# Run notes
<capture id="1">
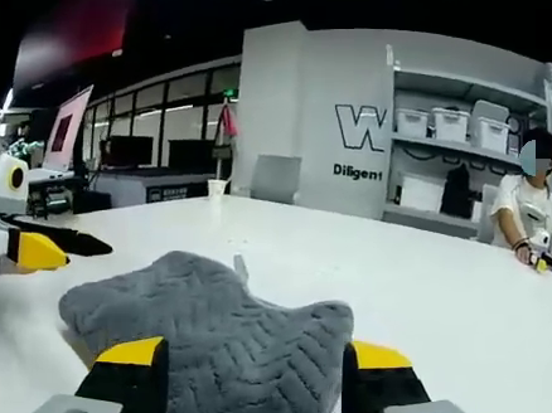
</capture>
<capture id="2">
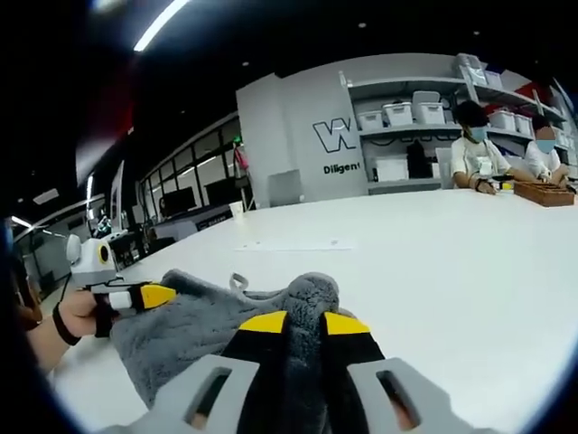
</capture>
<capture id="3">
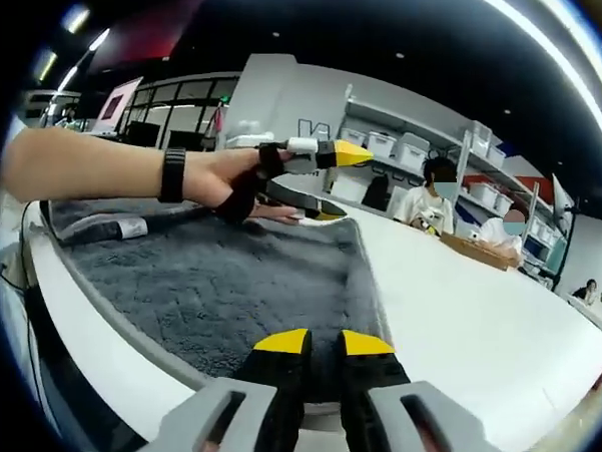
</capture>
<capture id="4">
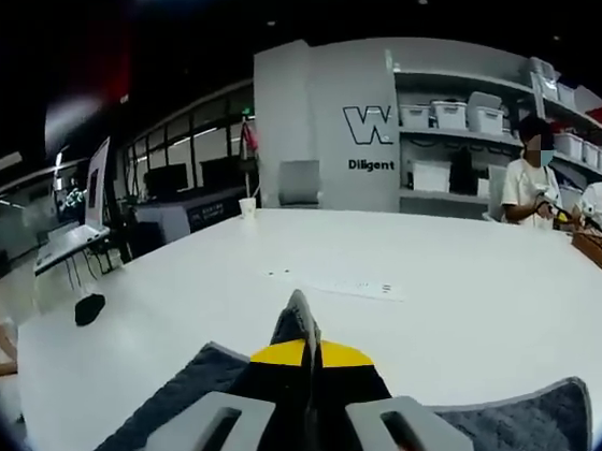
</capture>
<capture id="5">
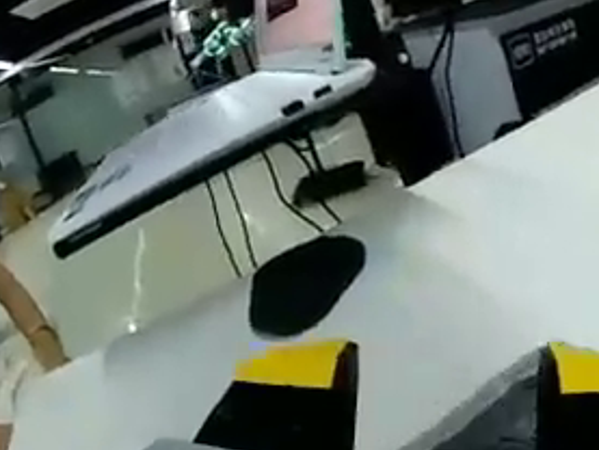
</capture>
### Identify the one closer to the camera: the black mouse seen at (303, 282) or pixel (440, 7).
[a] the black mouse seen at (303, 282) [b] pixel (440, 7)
[a] the black mouse seen at (303, 282)

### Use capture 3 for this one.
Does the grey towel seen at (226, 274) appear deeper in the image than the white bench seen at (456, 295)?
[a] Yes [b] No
[b] No

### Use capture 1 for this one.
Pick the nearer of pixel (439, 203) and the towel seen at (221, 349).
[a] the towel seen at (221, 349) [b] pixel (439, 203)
[a] the towel seen at (221, 349)

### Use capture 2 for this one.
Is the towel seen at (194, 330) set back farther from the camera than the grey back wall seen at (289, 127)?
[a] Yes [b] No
[b] No

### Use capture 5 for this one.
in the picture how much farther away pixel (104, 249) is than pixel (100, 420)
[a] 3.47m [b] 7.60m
[a] 3.47m

